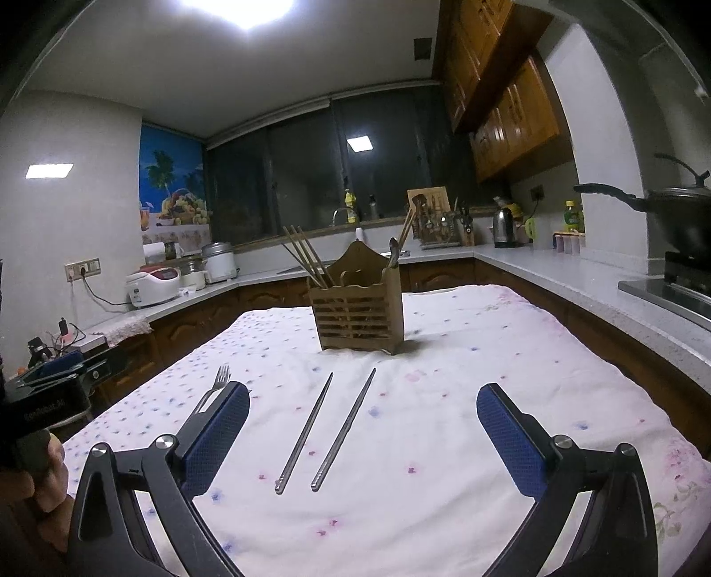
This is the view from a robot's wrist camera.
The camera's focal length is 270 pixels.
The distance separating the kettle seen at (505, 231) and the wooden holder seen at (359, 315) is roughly 1.257 metres.
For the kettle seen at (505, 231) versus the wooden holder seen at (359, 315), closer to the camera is the wooden holder.
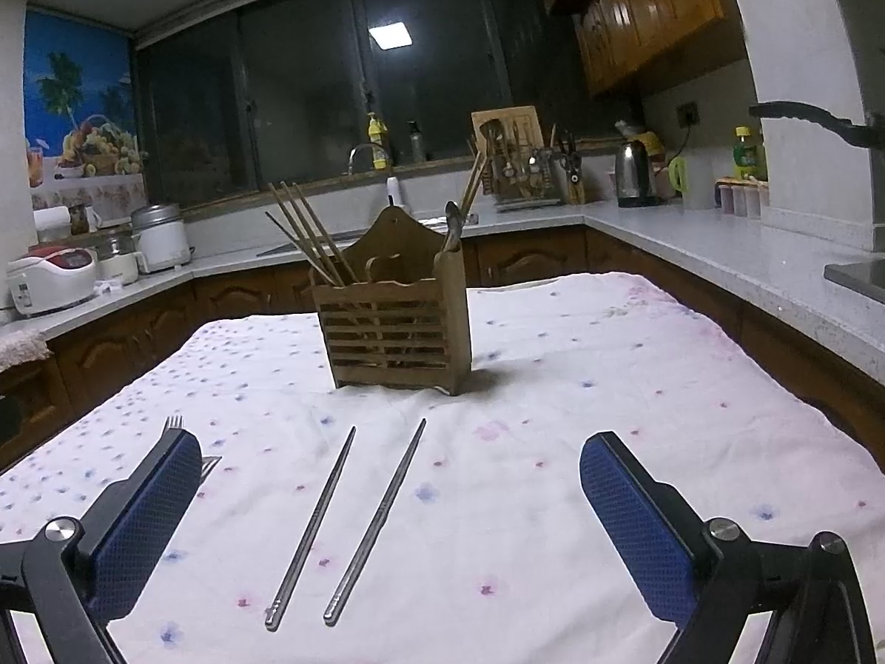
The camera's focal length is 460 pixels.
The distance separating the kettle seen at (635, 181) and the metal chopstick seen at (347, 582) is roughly 1.489 metres.
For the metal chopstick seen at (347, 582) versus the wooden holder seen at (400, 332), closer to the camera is the metal chopstick.
